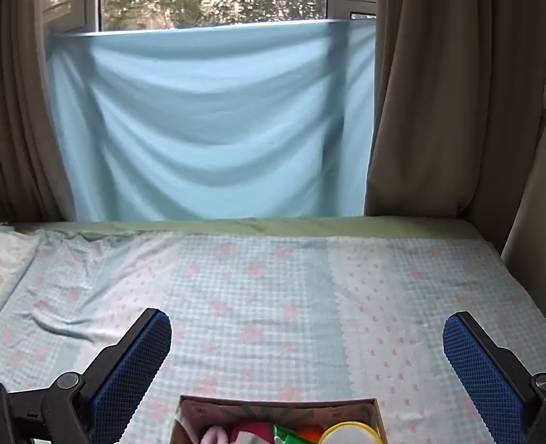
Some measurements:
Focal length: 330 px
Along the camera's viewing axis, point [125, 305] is 0.758 m out.
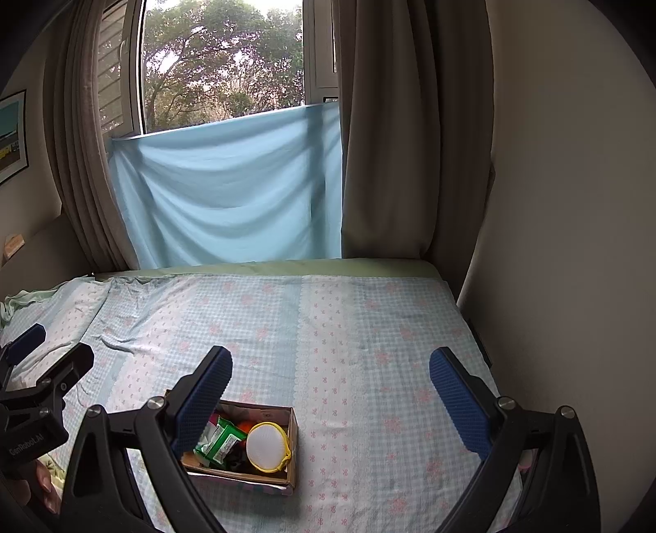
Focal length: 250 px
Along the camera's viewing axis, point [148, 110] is 0.799 m out.
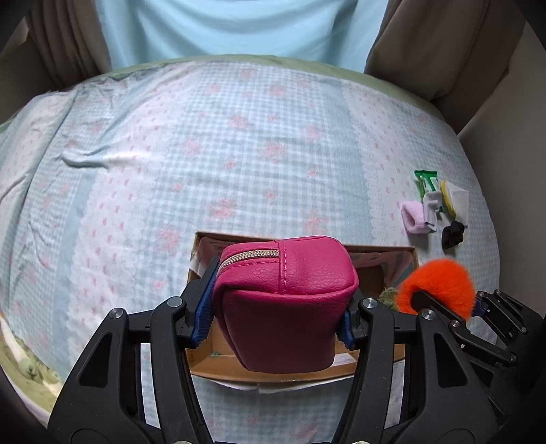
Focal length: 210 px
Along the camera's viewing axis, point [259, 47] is 0.743 m out.
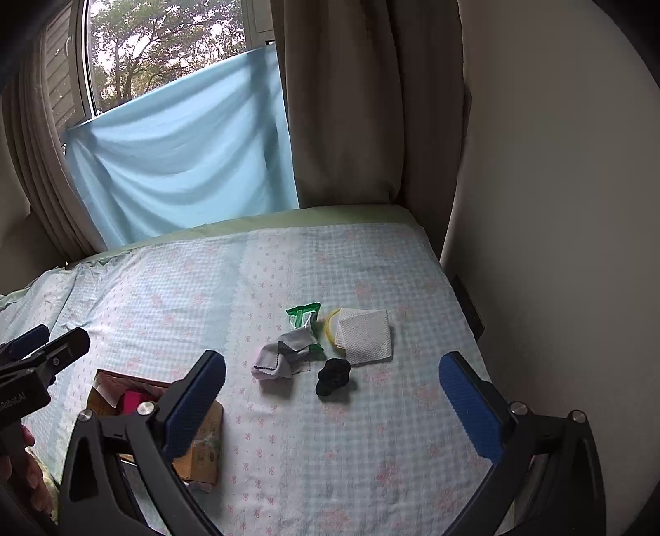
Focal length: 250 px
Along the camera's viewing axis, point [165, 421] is 0.061 m out.
